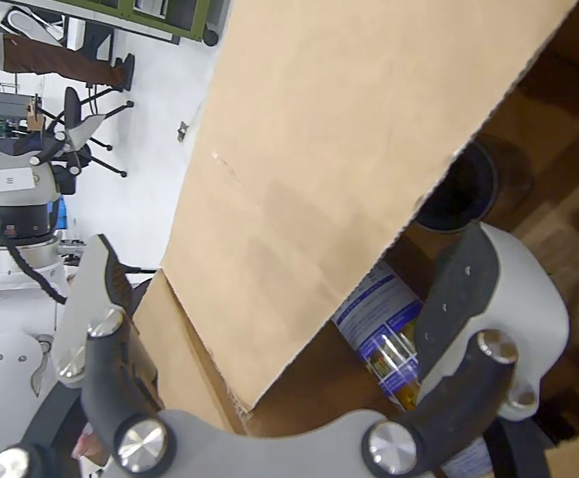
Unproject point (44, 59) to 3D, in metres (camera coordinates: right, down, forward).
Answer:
(-1.621, -1.178, 1.988)

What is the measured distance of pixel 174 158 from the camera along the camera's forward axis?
201.7 cm

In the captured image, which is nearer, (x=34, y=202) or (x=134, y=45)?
(x=34, y=202)

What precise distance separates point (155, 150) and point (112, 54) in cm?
127.3

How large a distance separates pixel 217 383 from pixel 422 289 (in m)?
0.159

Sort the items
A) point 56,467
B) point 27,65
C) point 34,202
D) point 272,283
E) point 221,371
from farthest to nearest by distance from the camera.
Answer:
point 27,65 > point 34,202 > point 221,371 > point 272,283 > point 56,467

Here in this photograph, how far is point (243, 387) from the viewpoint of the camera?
0.187m

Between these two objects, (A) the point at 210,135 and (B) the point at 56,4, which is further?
(B) the point at 56,4

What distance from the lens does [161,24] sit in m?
1.308

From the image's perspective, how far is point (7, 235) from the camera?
287 millimetres

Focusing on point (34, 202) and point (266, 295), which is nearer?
point (266, 295)

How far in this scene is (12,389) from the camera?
0.985ft

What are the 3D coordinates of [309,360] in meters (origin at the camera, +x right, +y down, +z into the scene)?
(0.011, 0.082, 0.228)

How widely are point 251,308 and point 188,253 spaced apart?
2.68 inches

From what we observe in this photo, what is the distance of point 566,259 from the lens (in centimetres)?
18.4

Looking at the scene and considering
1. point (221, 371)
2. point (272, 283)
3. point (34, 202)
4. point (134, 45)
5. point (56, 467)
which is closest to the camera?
point (56, 467)

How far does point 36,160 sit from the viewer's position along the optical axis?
290 millimetres

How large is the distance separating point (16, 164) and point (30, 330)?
158mm

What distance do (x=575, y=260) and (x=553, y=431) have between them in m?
0.107

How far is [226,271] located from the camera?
186mm

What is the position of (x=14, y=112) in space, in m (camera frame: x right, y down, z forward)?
(-3.496, -1.581, 3.841)

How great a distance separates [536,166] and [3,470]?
9.94 inches

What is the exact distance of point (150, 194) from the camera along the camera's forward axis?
2.325m
